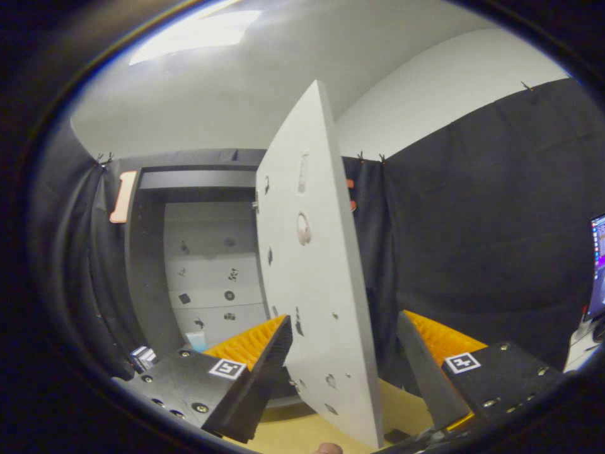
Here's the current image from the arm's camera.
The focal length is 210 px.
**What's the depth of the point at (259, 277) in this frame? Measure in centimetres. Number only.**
78.5

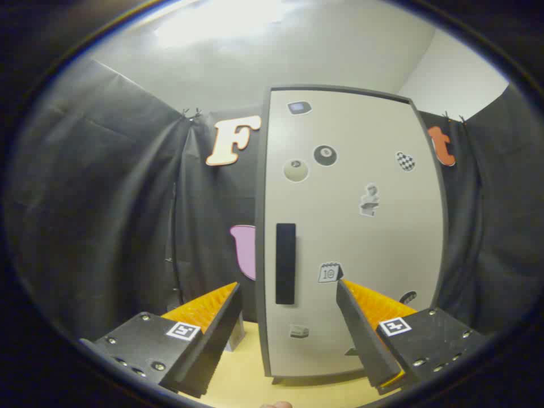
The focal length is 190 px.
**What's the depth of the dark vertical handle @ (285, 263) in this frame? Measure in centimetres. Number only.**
28.9

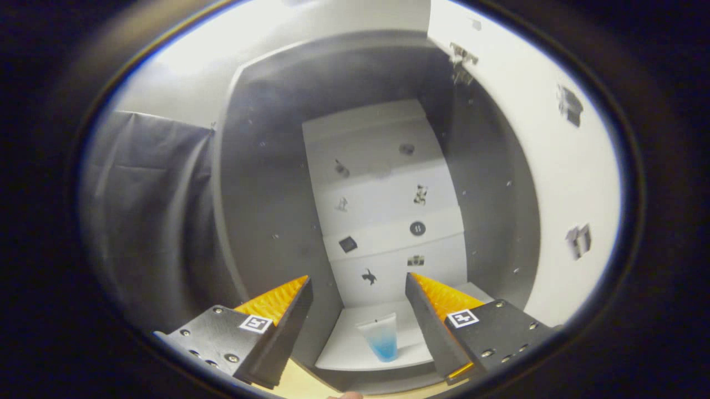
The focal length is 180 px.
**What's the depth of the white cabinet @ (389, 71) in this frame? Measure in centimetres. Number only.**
27.9

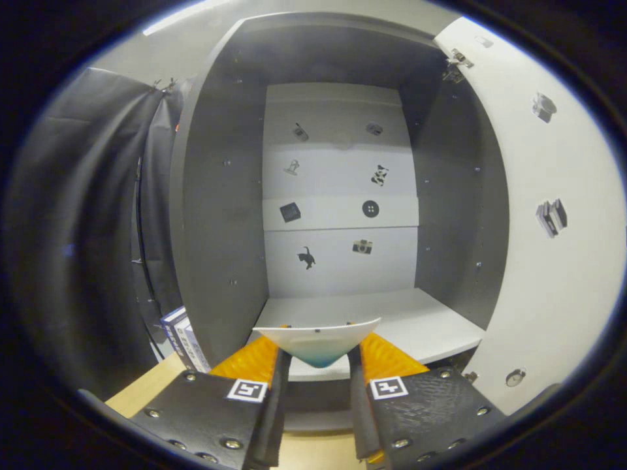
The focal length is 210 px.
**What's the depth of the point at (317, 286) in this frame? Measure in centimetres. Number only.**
46.5

